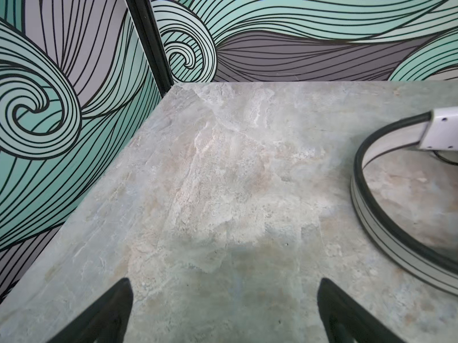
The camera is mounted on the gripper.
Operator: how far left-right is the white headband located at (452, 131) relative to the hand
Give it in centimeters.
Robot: right: 22.6
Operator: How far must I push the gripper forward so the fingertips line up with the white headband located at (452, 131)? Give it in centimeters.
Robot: 12.2
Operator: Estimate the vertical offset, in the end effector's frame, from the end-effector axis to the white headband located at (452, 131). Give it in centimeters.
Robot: up: 4.1
